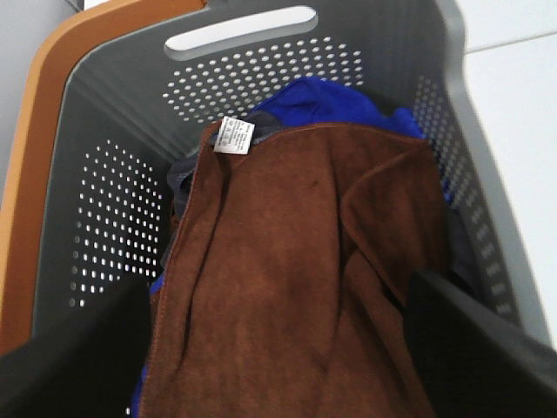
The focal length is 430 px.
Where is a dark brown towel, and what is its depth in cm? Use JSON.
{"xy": [296, 287], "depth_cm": 26.9}
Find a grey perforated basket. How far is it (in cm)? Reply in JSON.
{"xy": [113, 218], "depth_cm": 33.1}
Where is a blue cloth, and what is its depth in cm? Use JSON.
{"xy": [313, 100], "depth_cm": 37.2}
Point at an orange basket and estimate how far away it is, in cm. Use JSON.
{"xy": [35, 174], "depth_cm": 26.7}
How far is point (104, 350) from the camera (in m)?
0.091
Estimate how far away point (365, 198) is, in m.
0.293
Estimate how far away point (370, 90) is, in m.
0.375
